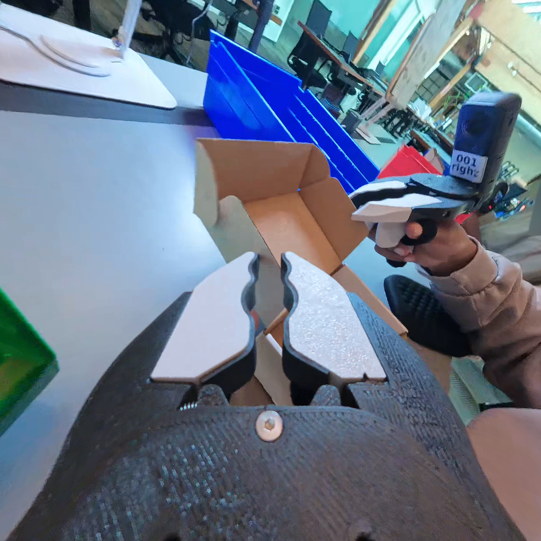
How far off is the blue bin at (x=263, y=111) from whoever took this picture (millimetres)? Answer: 299 mm
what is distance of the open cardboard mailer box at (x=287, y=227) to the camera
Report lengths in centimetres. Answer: 22.8 cm
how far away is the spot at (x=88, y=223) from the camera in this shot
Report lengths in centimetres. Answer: 20.0 cm
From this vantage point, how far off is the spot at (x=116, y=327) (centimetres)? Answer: 16.9 cm
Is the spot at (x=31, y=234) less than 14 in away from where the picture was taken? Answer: yes
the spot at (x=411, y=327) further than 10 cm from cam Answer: yes
